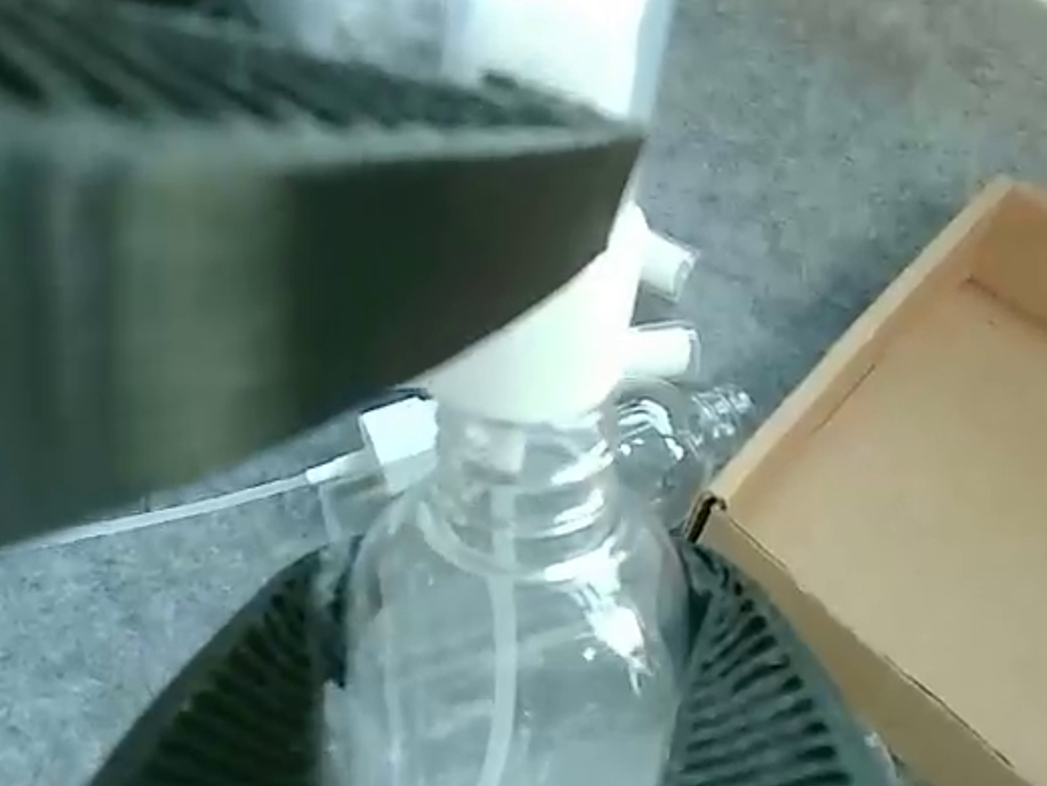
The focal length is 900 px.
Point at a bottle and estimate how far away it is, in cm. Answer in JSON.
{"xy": [517, 594], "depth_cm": 10.0}
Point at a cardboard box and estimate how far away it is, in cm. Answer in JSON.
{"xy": [947, 505], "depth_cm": 25.4}
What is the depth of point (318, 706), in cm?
9.2
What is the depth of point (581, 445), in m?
0.09
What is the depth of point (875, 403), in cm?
27.2
